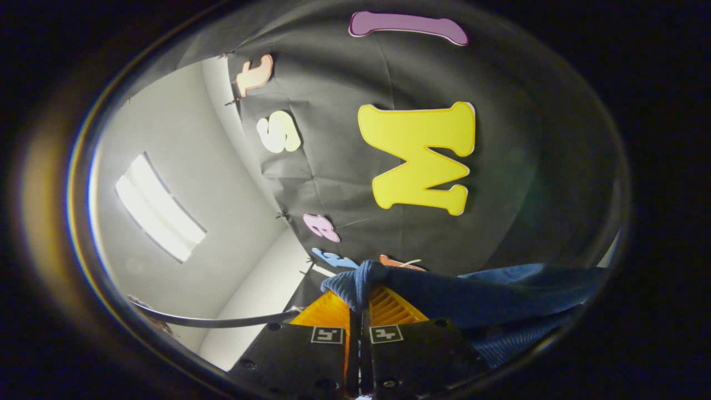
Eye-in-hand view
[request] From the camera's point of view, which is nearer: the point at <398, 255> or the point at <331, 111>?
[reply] point at <331, 111>
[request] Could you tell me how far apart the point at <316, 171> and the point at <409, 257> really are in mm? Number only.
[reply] 524
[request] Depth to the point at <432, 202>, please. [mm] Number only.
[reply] 475
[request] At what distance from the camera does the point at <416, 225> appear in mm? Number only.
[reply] 557
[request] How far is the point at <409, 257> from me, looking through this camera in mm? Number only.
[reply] 659
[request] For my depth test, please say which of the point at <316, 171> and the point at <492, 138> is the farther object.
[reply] point at <316, 171>
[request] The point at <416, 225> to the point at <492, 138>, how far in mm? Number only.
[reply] 380
